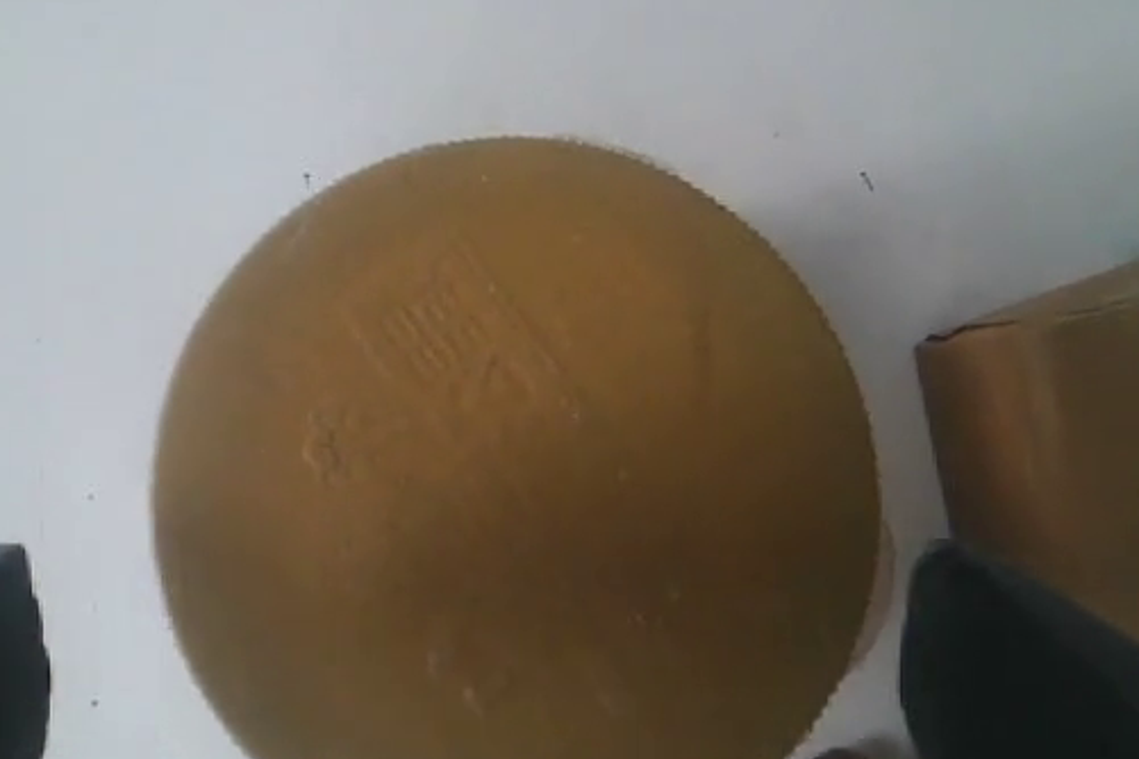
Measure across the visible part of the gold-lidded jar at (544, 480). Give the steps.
Physical size ~ 9.1 cm
Edge pixels: (232, 735), (797, 276)
Apparent size = sqrt((797 - 232)**2 + (735 - 276)**2) = 728 px
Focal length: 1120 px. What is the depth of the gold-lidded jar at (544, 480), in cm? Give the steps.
Depth = focal length * physical size / apparent size = 1120 * 9.1 / 728 = 14.0 cm
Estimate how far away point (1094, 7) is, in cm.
30.5
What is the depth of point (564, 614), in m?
0.138
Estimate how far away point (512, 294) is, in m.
0.145
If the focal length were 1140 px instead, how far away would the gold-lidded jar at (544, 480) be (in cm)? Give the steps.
Depth = focal length * physical size / apparent size = 1140 * 9.1 / 728 = 14.2 cm
